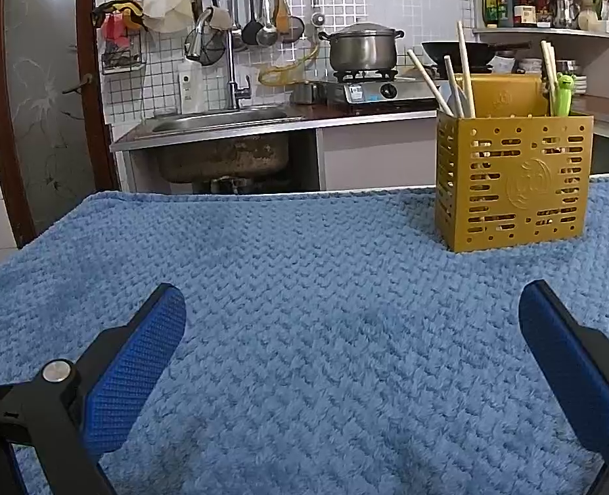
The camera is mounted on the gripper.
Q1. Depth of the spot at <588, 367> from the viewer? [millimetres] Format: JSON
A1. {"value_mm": 68}

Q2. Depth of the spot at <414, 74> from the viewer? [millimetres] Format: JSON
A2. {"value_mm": 1578}

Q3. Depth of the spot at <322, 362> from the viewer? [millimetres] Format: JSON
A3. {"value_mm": 256}

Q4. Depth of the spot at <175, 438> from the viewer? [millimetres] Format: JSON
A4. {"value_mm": 203}

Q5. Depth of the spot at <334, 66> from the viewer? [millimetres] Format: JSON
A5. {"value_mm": 1298}

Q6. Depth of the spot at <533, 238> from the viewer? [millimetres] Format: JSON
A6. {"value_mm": 358}

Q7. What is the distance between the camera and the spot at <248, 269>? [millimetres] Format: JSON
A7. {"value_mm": 376}

